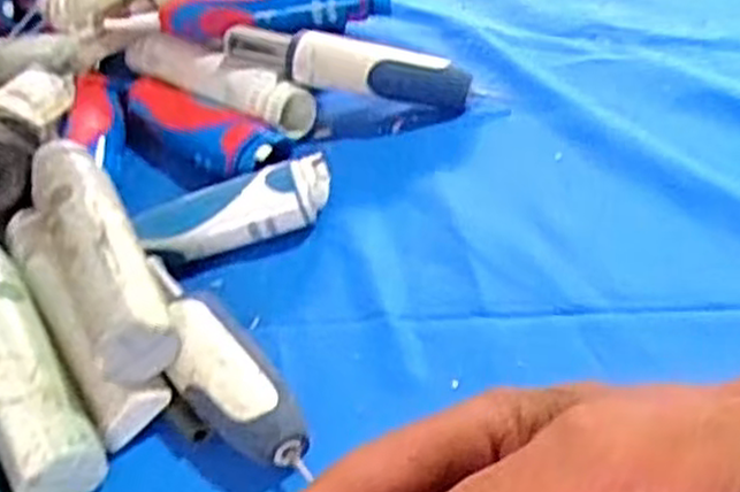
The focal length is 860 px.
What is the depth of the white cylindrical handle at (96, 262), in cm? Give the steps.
Opposite edges: (54, 141), (151, 380)
Actual size: about 11.4 cm
Apparent size = sqrt((151 - 54)^2 + (380 - 141)^2) = 258 px
Distance = focal length * actual size / apparent size = 860 * 11.4 / 258 = 38.0 cm
